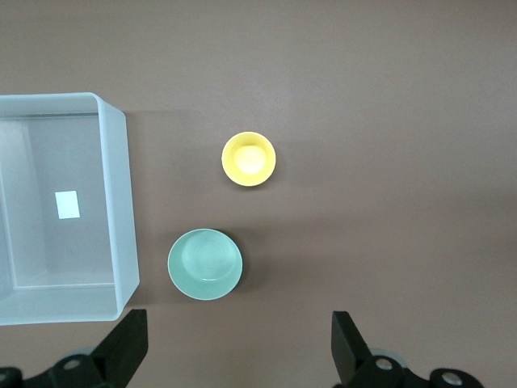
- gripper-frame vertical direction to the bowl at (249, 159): up
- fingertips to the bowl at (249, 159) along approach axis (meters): 0.363
